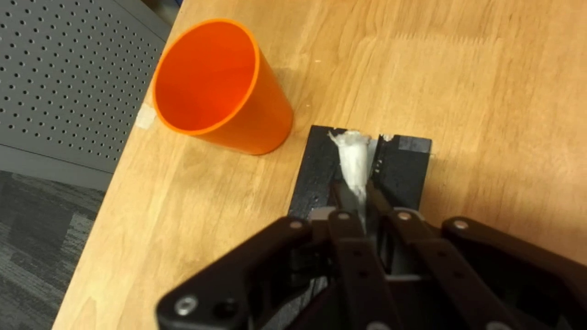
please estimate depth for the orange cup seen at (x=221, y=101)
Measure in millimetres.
268 millimetres

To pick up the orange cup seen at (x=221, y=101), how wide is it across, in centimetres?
7.2 centimetres

